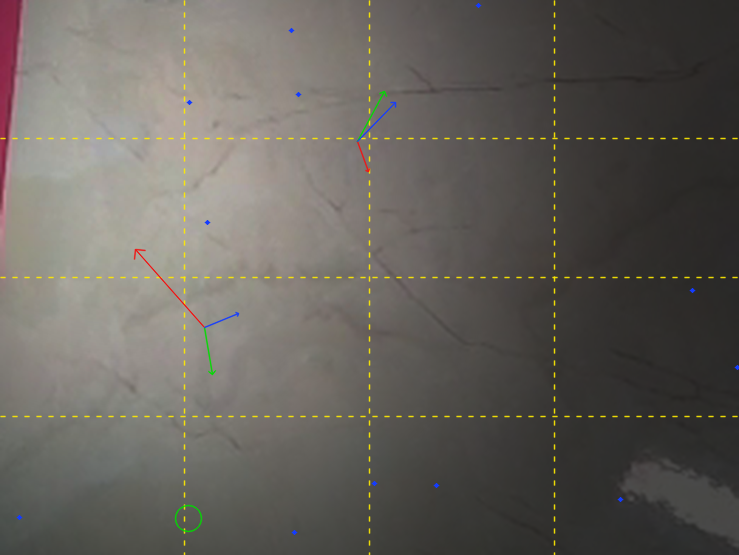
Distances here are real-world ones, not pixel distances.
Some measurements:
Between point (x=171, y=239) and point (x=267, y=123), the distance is 2.1 inches.
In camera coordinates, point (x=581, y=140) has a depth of 7.7 inches.
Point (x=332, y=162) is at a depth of 9.8 inches.
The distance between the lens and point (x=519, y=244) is 8.3 inches.
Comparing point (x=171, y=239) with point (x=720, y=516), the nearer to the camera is point (x=720, y=516).
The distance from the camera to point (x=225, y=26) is 10.7 inches.
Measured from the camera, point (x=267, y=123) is 10.4 inches away.
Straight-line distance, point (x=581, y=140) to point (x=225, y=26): 4.4 inches.
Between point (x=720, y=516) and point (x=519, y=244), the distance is 2.4 inches.
